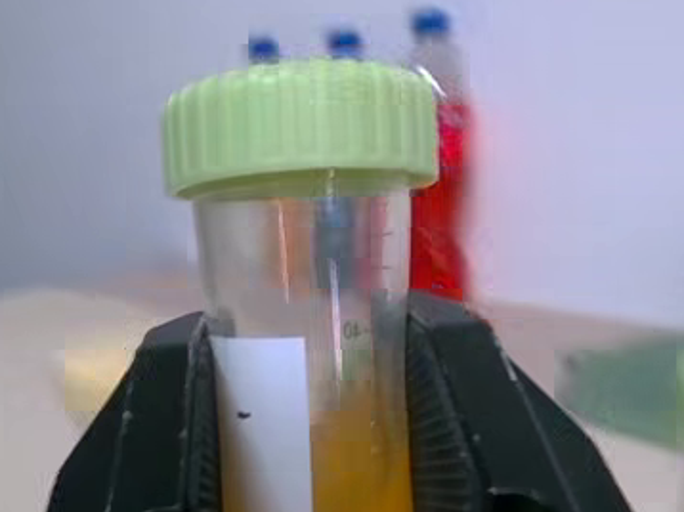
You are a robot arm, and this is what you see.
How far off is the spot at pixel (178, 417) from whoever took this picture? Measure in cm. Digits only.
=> 7.2
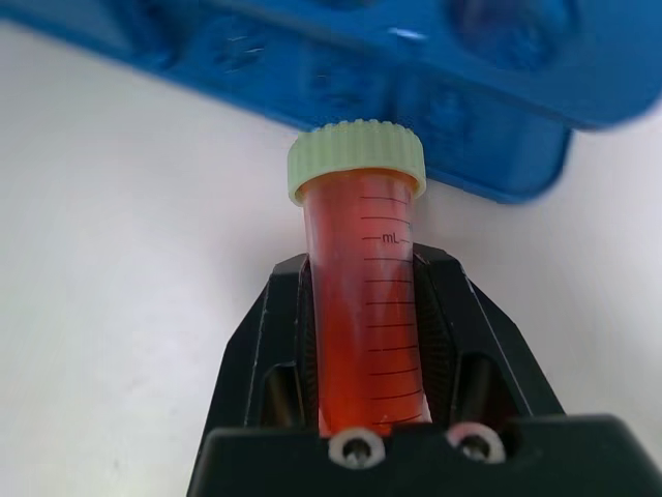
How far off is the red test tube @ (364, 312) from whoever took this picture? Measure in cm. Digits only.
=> 8.3
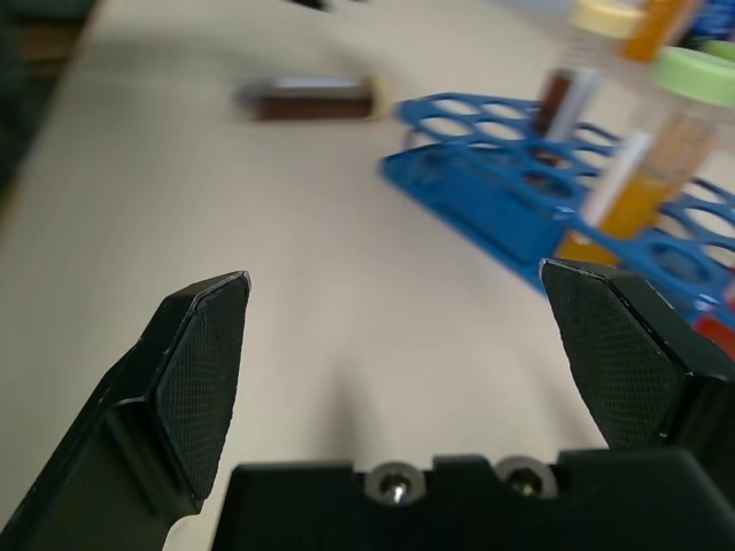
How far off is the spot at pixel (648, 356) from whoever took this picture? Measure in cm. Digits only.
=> 6.8
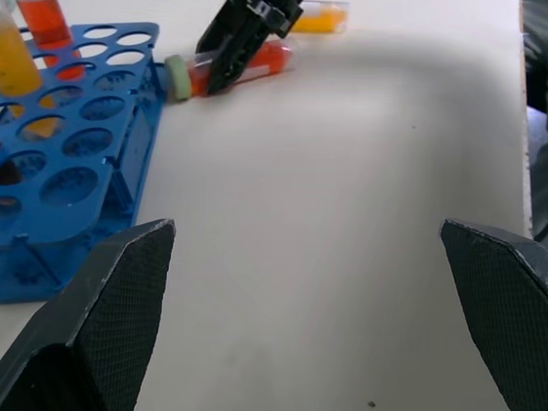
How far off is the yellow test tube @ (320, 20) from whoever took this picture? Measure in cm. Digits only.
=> 41.0
